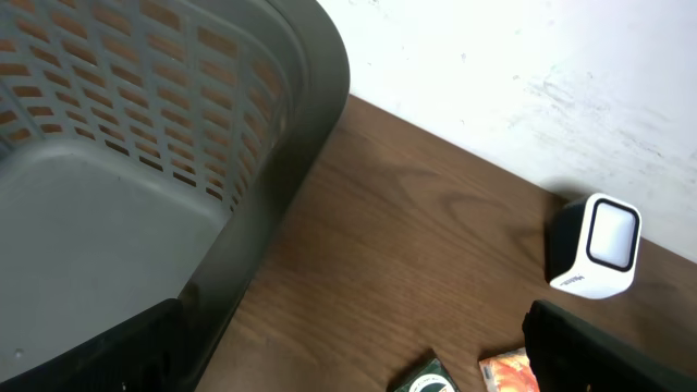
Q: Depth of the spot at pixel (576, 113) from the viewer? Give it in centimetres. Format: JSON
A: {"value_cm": 43.0}
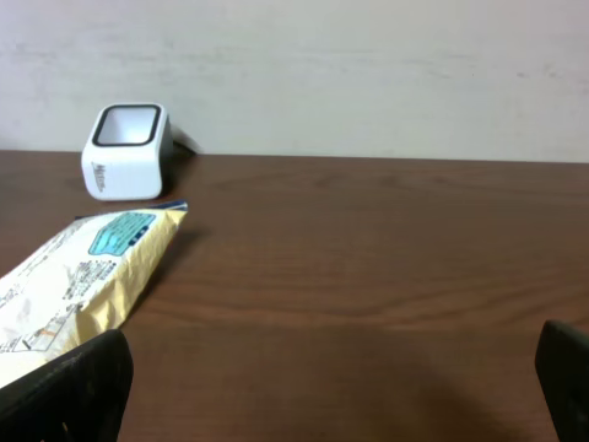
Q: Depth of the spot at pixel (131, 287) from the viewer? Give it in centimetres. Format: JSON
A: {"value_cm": 33.5}
